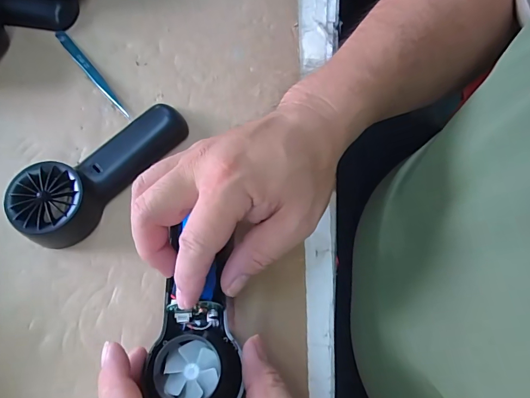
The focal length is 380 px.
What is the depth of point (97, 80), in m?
0.337
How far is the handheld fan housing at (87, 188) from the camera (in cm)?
29.5
